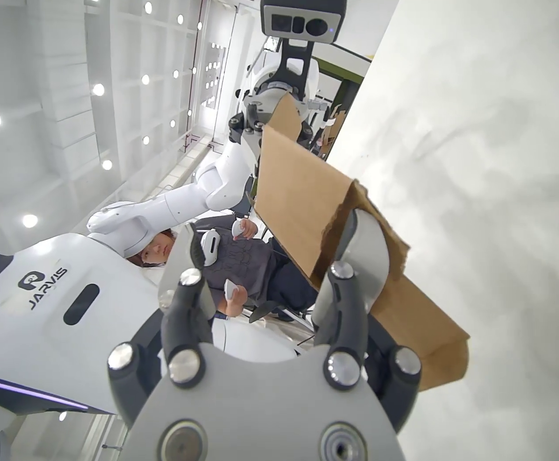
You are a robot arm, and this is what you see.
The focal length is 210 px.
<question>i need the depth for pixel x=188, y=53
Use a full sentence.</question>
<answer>Along the camera's viewing axis, pixel x=188, y=53 is 5.567 meters out.</answer>
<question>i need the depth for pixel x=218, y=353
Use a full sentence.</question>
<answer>Along the camera's viewing axis, pixel x=218, y=353 is 0.062 meters out.</answer>
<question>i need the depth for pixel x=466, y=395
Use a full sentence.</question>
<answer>Along the camera's viewing axis, pixel x=466, y=395 is 0.183 meters out.</answer>
